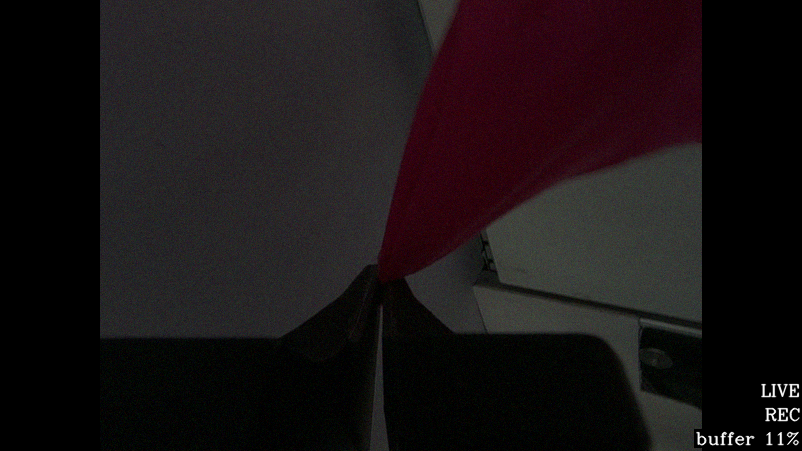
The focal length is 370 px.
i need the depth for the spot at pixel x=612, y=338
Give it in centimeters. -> about 40.2 centimeters
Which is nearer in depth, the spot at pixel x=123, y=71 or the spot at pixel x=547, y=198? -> the spot at pixel x=123, y=71
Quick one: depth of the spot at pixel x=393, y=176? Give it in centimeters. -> about 33.4 centimeters
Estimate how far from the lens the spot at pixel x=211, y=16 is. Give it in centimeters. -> about 20.1 centimeters
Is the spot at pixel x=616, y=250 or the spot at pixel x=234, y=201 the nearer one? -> the spot at pixel x=234, y=201
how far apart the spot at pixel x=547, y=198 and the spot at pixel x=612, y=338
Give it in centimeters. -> about 18.8 centimeters
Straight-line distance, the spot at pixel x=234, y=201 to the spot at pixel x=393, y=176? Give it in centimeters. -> about 15.1 centimeters
